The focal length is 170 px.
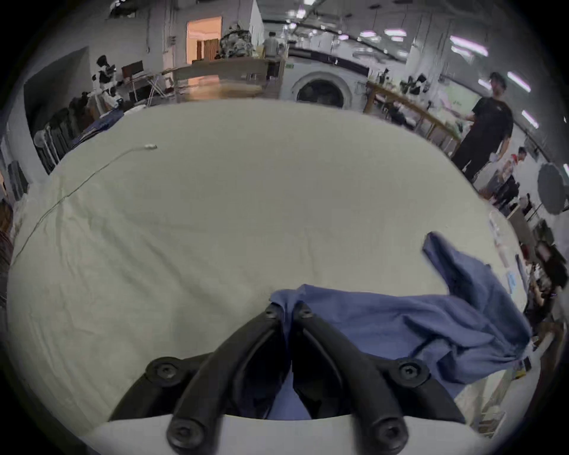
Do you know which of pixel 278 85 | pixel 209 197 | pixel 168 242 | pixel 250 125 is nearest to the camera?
pixel 168 242

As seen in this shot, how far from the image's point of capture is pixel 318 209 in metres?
0.226

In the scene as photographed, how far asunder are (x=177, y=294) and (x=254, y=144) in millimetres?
282

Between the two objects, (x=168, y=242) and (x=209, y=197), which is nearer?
(x=168, y=242)

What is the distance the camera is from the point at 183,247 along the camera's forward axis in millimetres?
166

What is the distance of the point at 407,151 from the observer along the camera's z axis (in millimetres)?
459

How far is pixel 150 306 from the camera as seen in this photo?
123 mm

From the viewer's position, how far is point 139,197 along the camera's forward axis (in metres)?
0.190

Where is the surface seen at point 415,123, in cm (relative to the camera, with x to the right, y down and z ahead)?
(316.7, -252.9, 273.1)

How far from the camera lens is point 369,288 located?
0.174 metres

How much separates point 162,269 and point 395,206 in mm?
360

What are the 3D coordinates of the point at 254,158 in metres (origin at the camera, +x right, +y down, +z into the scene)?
(-0.052, -0.120, 0.271)

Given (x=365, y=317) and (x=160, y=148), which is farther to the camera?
(x=160, y=148)

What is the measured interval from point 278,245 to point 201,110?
0.520 metres

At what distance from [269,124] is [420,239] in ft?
1.343

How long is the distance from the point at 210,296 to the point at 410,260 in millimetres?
265

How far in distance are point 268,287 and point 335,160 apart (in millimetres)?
269

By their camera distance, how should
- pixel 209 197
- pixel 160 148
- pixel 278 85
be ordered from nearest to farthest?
pixel 209 197
pixel 160 148
pixel 278 85

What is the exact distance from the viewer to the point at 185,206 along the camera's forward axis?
0.196m

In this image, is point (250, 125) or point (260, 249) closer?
point (260, 249)

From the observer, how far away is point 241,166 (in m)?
0.253

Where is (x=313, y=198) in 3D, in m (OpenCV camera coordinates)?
(0.040, -0.041, 0.236)

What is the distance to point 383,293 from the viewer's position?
0.172 meters
